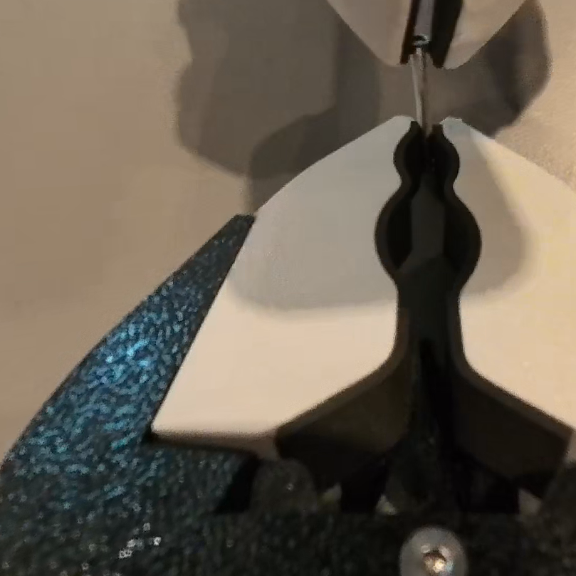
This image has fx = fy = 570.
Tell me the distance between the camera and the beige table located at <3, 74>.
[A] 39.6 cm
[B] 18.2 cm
B
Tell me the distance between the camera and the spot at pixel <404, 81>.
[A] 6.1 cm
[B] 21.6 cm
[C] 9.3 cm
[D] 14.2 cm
D
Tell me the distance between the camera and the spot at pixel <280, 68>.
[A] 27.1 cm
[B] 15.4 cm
B
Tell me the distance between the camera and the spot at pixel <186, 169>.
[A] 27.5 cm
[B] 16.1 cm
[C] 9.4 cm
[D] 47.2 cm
B
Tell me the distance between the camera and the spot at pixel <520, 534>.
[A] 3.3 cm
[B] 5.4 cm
B
